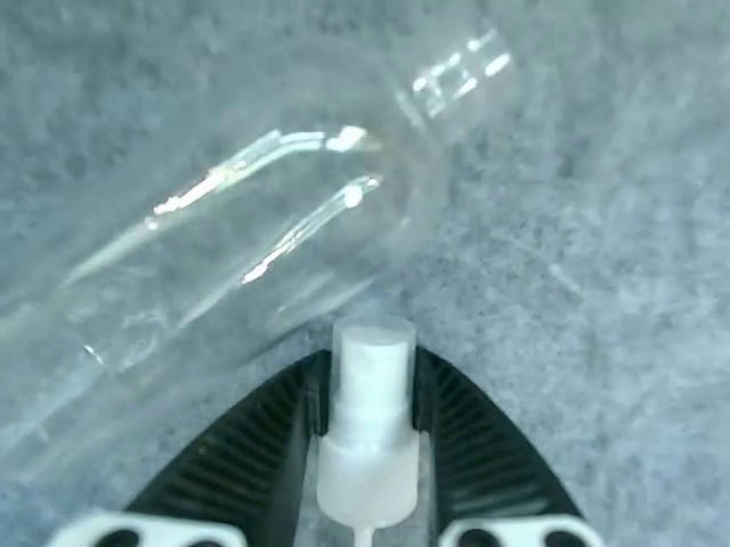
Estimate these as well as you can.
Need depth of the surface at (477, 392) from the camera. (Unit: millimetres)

Relative to the camera, the surface at (477, 392) sits at a depth of 106 millimeters.

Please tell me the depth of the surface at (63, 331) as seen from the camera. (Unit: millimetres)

The camera is separated from the surface at (63, 331) by 126 millimeters.

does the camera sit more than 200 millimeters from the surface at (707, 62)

no

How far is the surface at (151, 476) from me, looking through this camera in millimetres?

From the lens, the surface at (151, 476) is about 139 millimeters away.

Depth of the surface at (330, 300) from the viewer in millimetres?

The camera sees the surface at (330, 300) at a depth of 118 millimeters.

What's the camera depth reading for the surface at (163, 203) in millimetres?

Seen from the camera, the surface at (163, 203) lies at a depth of 114 millimeters.

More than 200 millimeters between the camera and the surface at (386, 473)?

no

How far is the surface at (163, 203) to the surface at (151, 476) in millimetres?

A straight line from the surface at (163, 203) to the surface at (151, 476) would be 76 millimeters long.

